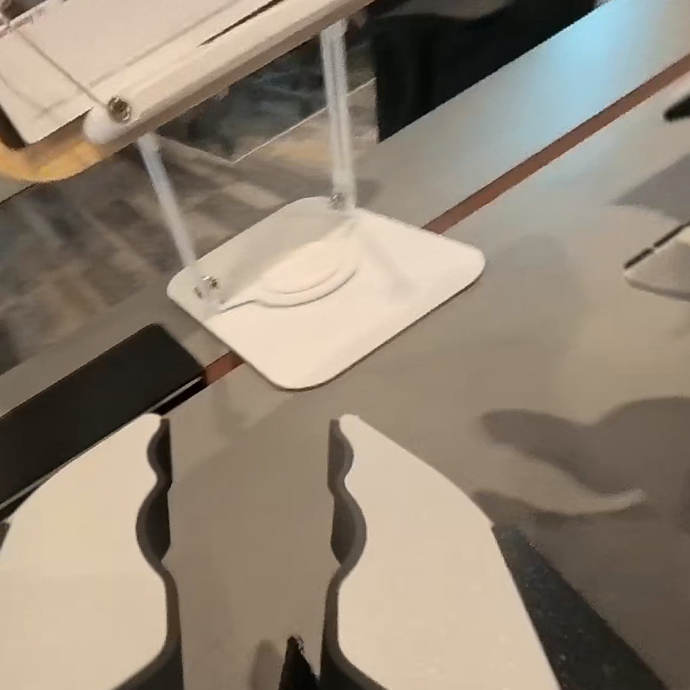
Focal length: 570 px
Determine whether the spot at (300, 36) is positioned farther from the camera than the spot at (262, 552). (yes/no)

yes

Quick sanity check: the spot at (125, 450) more than 5 centimetres out from the camera? (yes/no)

yes

Verify: the spot at (679, 563) has smaller depth from the camera than the spot at (228, 98). (yes/no)

yes

is the spot at (525, 532) further away than 40 centimetres from cam
(yes/no)

no

